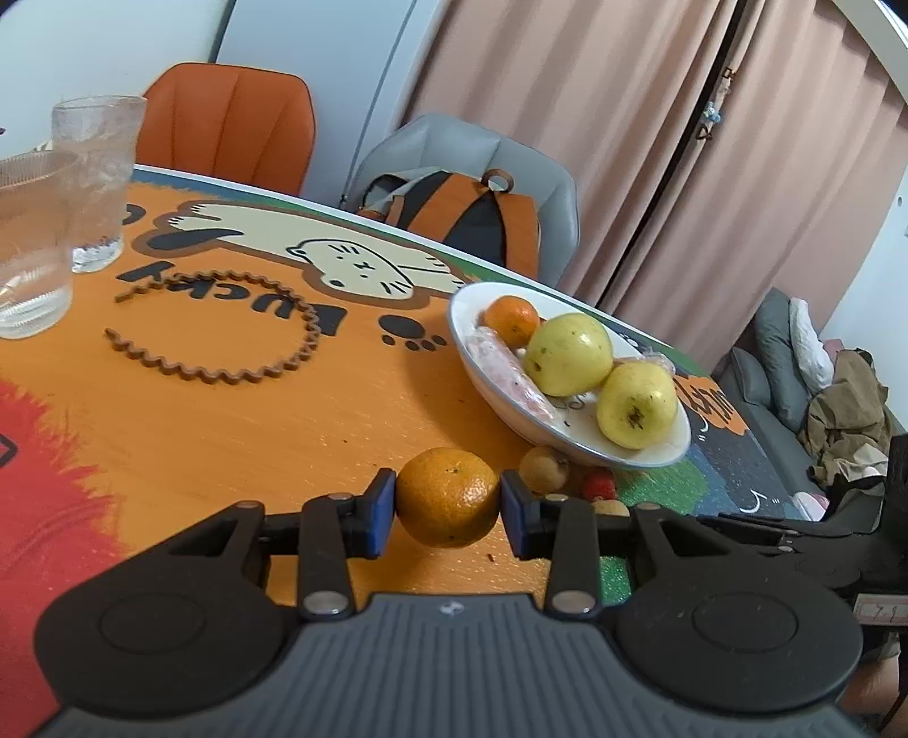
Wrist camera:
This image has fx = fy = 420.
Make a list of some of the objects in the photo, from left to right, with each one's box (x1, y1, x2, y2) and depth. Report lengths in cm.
orange chair: [136, 62, 316, 195], 78.7 cm
gray chair: [344, 114, 579, 286], 79.9 cm
orange and black backpack: [358, 169, 540, 279], 74.0 cm
pink curtain: [410, 0, 734, 303], 118.4 cm
white bowl: [448, 282, 691, 469], 27.8 cm
plastic wrapped snack: [465, 326, 560, 425], 25.8 cm
small brown round fruit: [518, 447, 570, 494], 21.8 cm
red strawberry: [581, 468, 617, 502], 22.5 cm
gray chair: [713, 288, 882, 532], 163.9 cm

